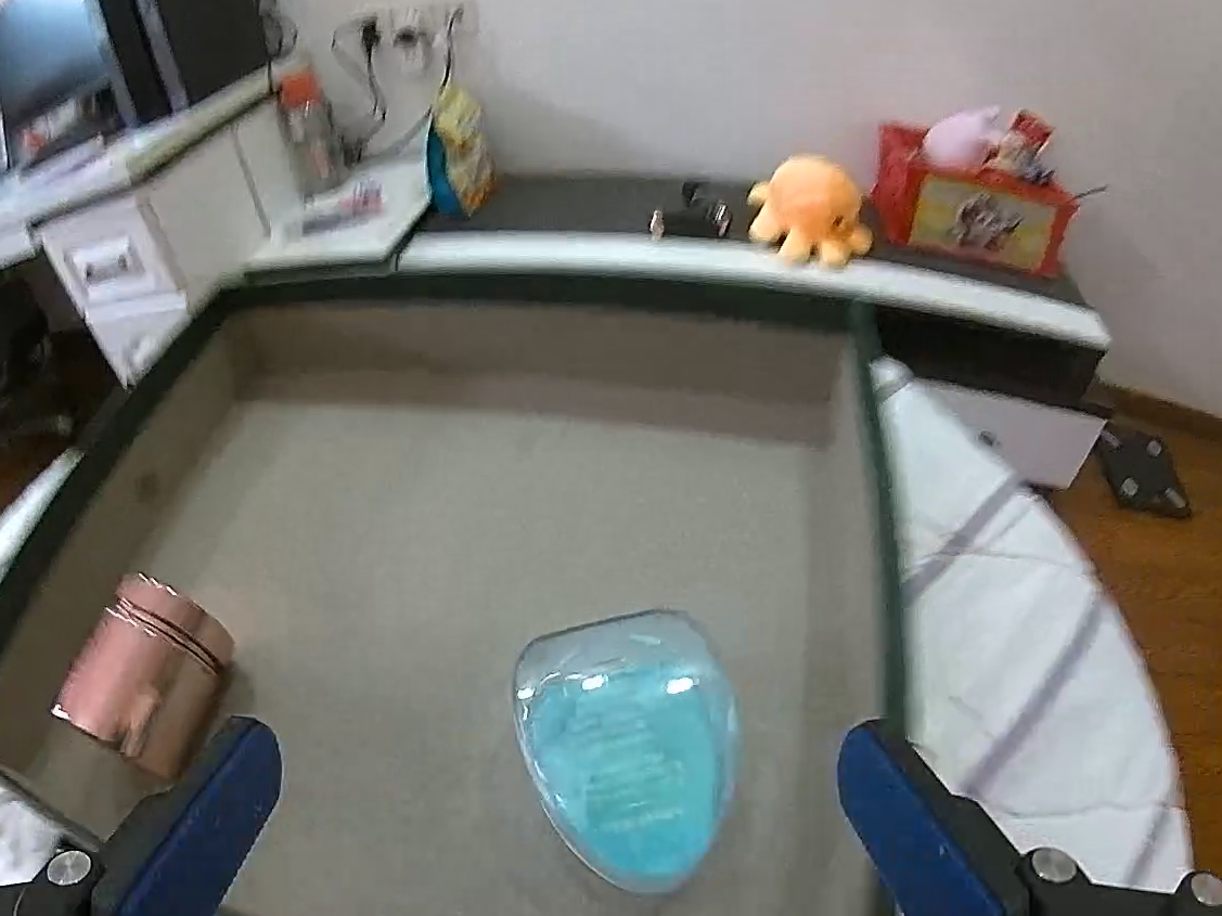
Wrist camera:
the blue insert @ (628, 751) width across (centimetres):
5.9
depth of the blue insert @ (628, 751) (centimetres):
17.6
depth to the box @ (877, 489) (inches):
6.7
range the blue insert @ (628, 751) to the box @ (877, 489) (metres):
0.100
